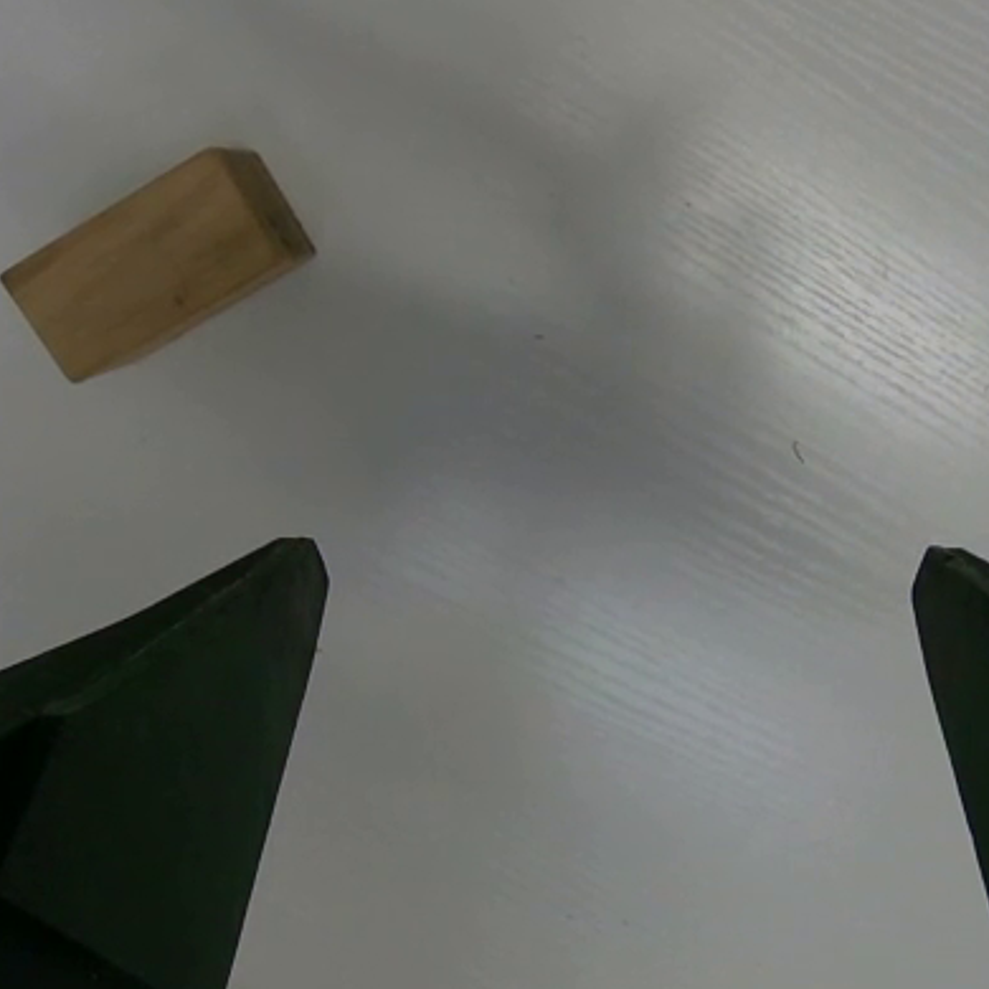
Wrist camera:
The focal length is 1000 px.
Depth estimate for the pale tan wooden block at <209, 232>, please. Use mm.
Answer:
Around 223mm.
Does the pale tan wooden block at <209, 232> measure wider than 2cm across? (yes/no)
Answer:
yes
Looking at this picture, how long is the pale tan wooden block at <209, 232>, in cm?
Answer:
I'd say 6.3cm.
